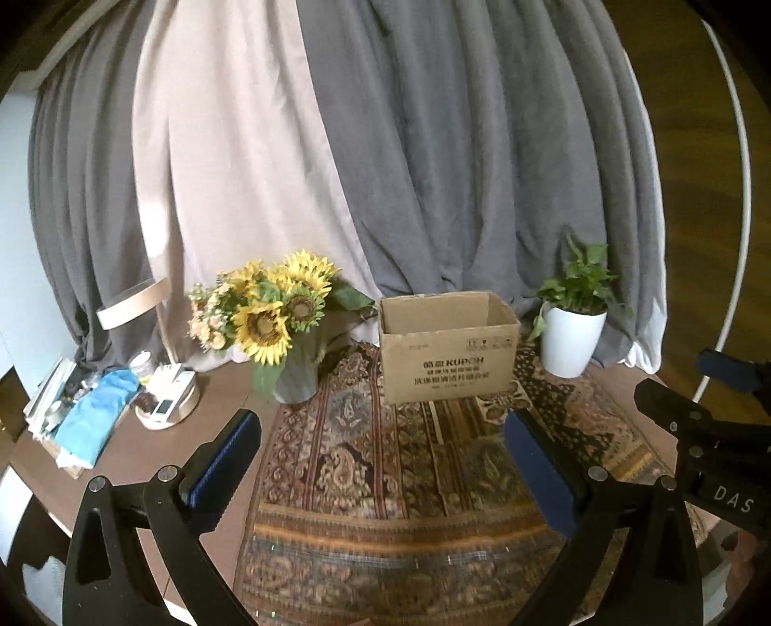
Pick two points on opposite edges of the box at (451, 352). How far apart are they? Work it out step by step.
Real span ≈ 20.2 cm
Edges: (446, 293), (455, 397)
Span in the image = √((455 - 446)² + (397 - 293)²) = 104 px
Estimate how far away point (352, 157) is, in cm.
49.6
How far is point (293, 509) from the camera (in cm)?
34.2
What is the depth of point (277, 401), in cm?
55.5
